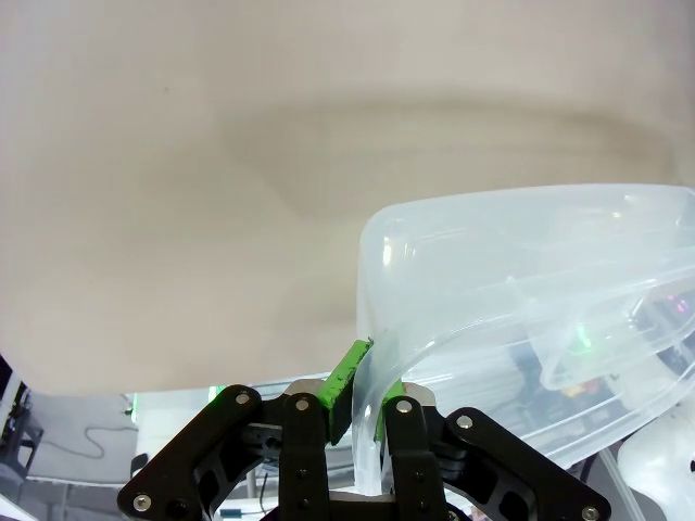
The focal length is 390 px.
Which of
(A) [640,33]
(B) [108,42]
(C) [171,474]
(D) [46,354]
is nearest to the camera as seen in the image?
(C) [171,474]

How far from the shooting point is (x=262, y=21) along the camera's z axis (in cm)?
22.5

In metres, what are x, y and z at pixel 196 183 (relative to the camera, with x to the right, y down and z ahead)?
(-0.119, -0.065, 0.289)

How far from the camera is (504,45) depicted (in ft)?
0.845

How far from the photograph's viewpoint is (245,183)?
298 mm

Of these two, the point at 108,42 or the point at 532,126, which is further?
the point at 532,126

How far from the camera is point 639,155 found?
339 mm

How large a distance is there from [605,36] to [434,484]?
14.81 inches

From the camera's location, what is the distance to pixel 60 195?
0.267 m

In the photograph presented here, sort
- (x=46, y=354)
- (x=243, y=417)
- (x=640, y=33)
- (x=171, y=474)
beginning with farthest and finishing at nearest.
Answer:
(x=46, y=354) > (x=640, y=33) > (x=243, y=417) > (x=171, y=474)

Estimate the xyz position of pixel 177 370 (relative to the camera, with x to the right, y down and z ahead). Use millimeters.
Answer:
(-196, 120, 415)

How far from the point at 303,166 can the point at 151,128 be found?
0.122m

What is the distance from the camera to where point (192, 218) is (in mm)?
307

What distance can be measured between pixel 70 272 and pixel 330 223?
256 millimetres

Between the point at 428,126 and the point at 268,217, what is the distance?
149 millimetres

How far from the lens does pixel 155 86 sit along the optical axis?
237 millimetres

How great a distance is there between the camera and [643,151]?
1.103 feet

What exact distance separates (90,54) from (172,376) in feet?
1.150

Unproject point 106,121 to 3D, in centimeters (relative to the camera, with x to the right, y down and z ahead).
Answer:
(-18.0, -10.9, 24.3)

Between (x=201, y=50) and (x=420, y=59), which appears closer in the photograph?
(x=201, y=50)

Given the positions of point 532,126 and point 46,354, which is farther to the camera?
point 46,354

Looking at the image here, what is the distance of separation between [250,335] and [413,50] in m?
0.309

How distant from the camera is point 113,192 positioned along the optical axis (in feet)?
0.913
